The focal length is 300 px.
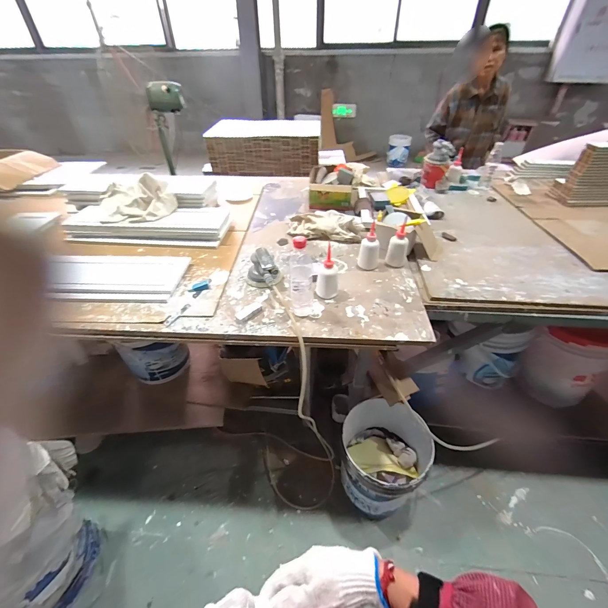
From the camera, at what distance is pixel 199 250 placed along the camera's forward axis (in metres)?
1.080

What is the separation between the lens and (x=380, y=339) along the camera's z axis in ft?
2.483

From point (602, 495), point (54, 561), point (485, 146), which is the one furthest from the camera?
point (485, 146)

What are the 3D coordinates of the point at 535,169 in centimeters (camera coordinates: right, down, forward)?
(126.2, -73.3, 166.0)

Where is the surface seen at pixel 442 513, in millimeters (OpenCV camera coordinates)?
(538, 812, 1178)

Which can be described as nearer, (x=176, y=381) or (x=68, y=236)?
(x=68, y=236)

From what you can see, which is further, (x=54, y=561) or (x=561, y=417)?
(x=561, y=417)

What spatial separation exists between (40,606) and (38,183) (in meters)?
1.637

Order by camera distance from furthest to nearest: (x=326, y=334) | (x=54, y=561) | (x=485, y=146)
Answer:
(x=485, y=146) > (x=54, y=561) > (x=326, y=334)

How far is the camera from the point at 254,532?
1.114 metres

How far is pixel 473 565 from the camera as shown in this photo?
1054 mm

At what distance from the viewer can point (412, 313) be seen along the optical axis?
2.741ft

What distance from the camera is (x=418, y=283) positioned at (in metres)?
0.949

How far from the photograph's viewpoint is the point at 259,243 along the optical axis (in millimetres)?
1140

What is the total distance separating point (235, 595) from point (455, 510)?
1210 millimetres

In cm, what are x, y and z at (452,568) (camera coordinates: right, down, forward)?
(51.4, 91.3, 105.2)

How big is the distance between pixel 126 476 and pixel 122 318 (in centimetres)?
86.3

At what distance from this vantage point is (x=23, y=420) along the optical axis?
1.225m

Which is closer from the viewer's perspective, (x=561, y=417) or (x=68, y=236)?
(x=68, y=236)

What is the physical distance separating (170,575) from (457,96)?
8.802 ft

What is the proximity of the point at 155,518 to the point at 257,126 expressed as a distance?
2.637m

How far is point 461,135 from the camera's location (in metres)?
1.953

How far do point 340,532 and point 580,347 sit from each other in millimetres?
1107
